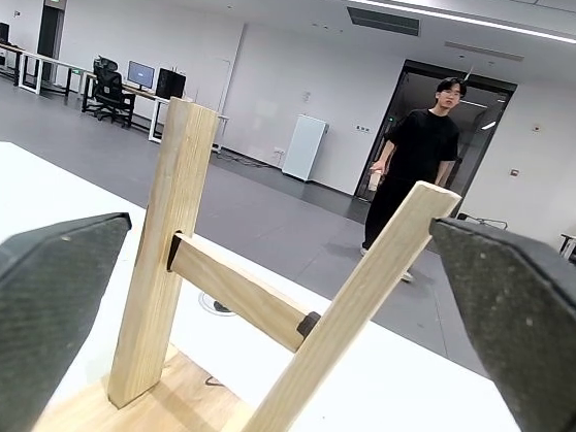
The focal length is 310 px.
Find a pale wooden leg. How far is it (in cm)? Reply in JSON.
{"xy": [176, 194], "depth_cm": 21.0}
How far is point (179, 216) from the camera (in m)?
0.217
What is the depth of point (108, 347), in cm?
28.1
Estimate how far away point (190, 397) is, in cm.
23.4
